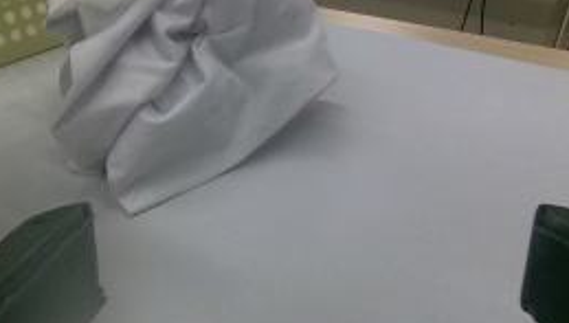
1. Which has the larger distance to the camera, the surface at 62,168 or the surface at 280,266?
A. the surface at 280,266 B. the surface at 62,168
B. the surface at 62,168
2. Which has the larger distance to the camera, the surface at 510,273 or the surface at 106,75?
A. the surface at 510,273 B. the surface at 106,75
B. the surface at 106,75
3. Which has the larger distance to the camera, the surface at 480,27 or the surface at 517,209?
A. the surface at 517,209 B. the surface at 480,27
B. the surface at 480,27
